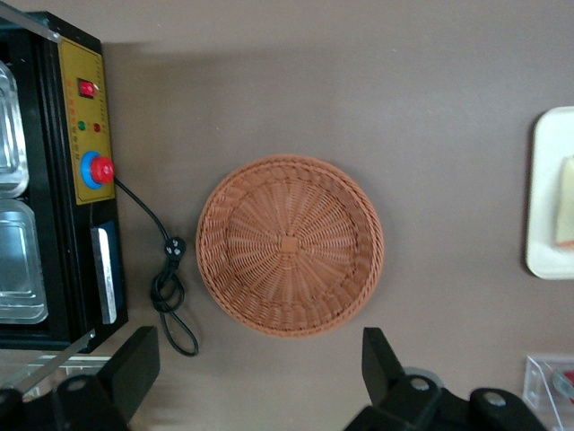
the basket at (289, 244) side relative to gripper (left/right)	right
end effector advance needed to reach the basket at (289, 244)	411mm
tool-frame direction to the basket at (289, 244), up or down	down
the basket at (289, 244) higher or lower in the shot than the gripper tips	higher
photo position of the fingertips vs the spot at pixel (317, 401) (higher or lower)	higher
